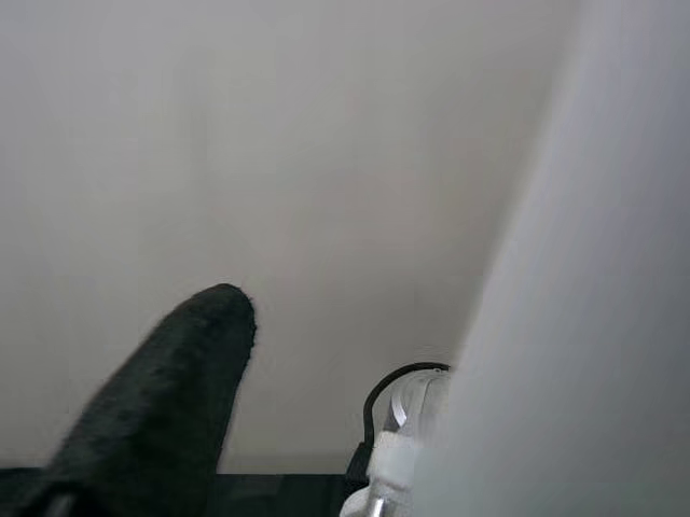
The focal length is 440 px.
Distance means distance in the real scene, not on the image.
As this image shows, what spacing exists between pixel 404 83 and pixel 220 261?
0.27 meters

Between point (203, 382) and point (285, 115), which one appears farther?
point (285, 115)

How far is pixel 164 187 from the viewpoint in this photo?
47.2 centimetres

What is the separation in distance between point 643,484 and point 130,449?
0.593 ft

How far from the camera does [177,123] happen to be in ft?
1.47

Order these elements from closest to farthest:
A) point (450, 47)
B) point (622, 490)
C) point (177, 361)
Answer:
point (177, 361), point (622, 490), point (450, 47)

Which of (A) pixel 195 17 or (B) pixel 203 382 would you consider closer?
(B) pixel 203 382

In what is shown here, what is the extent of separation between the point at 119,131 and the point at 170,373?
0.46 meters

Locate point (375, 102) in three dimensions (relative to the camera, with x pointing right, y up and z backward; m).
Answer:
(0.026, 0.156, -0.427)

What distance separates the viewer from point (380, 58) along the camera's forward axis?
414 millimetres

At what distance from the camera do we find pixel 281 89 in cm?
43.3

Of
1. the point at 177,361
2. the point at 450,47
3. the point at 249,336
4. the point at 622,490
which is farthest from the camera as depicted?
the point at 450,47

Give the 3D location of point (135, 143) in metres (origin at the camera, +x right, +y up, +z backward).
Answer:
(-0.224, 0.125, -0.457)

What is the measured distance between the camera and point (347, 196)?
46.3cm

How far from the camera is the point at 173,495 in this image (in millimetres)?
67

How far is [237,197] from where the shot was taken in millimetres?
473

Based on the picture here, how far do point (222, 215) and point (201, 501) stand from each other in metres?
0.43

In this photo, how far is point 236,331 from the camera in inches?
3.60

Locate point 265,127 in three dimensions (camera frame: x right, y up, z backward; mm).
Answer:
(-85, 137, -446)

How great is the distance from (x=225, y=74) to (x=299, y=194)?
0.14 metres

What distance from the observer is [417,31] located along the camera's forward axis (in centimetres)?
40.4

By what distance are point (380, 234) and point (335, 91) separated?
0.15 metres

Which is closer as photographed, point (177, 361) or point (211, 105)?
point (177, 361)
